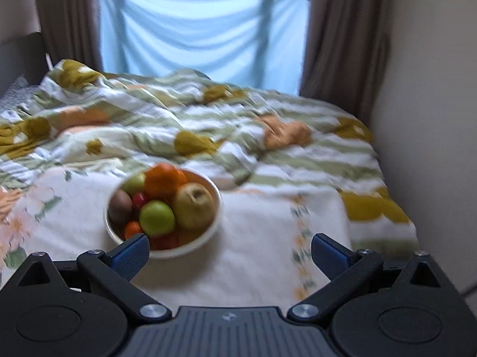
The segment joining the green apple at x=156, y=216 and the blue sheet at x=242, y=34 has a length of 1355 millimeters.
